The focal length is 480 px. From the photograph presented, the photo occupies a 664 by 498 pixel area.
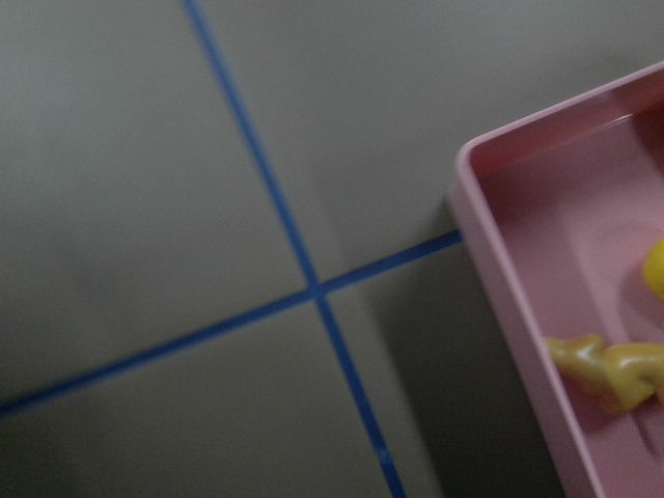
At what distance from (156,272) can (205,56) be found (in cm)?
17.4

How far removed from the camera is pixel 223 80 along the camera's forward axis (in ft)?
1.239

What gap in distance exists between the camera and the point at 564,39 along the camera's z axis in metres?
0.363

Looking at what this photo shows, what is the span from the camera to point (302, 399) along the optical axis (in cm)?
36.7

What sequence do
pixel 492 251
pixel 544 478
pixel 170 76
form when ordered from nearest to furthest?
pixel 492 251, pixel 544 478, pixel 170 76

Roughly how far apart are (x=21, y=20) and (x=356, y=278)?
0.343m

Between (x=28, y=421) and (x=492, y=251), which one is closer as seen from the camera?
(x=492, y=251)

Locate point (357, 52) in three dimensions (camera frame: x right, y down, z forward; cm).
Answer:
(1.9, -15.4, 37.2)

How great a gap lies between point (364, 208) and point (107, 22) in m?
0.254

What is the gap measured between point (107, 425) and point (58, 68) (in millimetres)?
286

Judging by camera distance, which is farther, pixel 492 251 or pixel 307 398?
pixel 307 398

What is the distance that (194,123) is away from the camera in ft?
1.239

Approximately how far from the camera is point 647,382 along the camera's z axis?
32.2cm

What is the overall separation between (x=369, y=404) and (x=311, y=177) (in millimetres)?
177

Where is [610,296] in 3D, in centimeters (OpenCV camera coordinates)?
(20.3, 3.2, 35.2)

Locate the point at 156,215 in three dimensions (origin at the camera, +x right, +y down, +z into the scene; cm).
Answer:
(-13.8, -2.9, 37.7)

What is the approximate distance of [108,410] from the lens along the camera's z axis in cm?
37.5

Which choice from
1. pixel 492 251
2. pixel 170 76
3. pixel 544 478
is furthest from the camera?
pixel 170 76

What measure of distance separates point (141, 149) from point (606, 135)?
354 mm

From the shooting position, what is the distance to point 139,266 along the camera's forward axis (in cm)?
37.7

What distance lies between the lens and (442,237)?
364mm

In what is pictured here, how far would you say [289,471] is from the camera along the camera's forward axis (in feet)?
1.200
